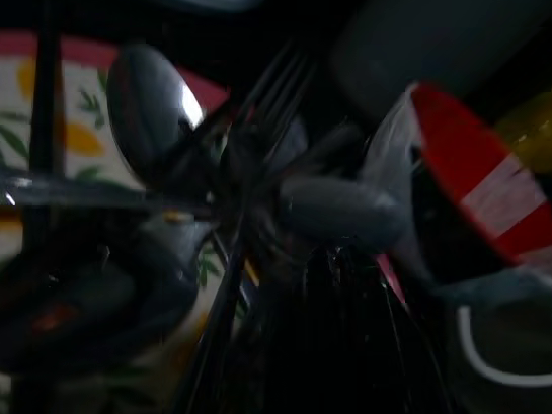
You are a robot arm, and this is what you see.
Operator: Report the depth value at the surface at (235,137). In millimetres, please.
Robot: It's roughly 164 millimetres from the lens.
Operator: What's the distance from my viewpoint to the surface at (377,142)? In millimetres, please.
Robot: It's roughly 196 millimetres from the lens.
Operator: Estimate depth: the surface at (124,407). In millimetres, please.
Robot: Maybe 109 millimetres.
